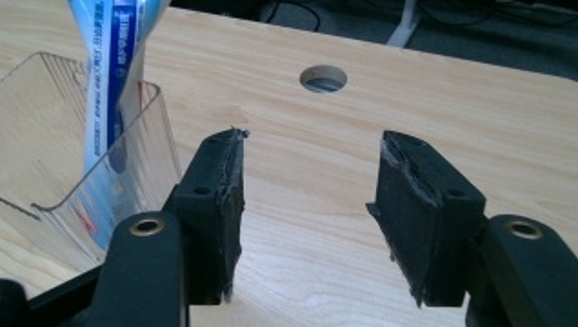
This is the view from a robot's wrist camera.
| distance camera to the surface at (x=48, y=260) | 11.2 inches. |
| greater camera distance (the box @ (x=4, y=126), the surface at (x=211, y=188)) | The box @ (x=4, y=126). |
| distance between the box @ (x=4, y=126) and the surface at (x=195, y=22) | 12.0 inches. |
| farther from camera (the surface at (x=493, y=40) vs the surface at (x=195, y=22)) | The surface at (x=493, y=40). |
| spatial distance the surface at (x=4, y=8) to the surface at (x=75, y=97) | 17.0 inches. |
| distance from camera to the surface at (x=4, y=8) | 21.9 inches. |
